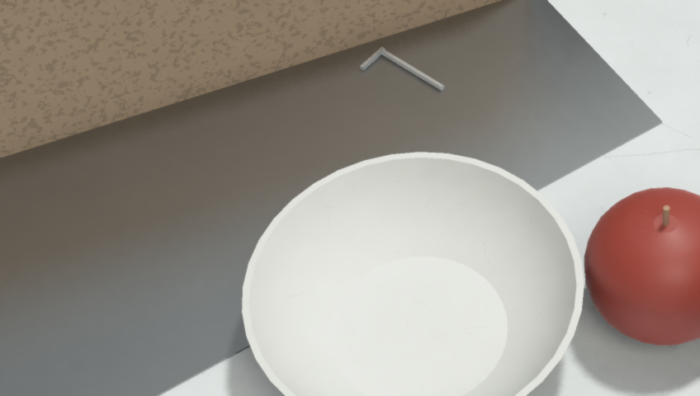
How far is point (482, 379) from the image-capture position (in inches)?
27.25

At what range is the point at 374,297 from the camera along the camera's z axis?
2.374 feet

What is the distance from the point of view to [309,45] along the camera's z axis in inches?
31.89

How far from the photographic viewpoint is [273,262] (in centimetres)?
71.0

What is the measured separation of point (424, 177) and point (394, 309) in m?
0.059

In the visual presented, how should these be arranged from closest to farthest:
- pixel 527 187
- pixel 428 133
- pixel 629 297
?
pixel 629 297, pixel 527 187, pixel 428 133

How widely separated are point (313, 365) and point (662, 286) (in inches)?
5.85

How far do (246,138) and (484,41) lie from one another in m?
0.125

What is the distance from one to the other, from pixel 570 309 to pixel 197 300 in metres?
0.170

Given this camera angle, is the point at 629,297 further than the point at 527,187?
No

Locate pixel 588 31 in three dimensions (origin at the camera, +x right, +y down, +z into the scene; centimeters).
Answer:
(11.5, -8.0, 80.8)

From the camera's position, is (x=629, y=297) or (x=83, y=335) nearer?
(x=629, y=297)

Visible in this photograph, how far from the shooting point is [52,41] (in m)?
0.758

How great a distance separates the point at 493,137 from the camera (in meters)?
0.774

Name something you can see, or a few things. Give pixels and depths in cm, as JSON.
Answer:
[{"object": "bowl", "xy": [413, 283], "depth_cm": 72.6}]

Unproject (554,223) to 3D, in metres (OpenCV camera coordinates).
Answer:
(0.085, 0.010, 0.697)

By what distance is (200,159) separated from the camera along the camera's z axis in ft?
2.586

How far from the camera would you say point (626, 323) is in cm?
67.1
